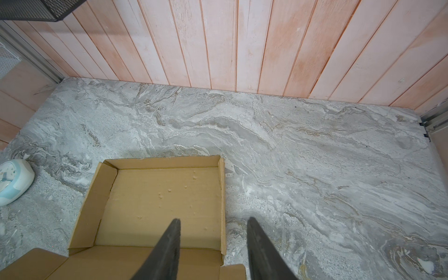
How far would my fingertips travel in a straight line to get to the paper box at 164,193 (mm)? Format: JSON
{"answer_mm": 295}
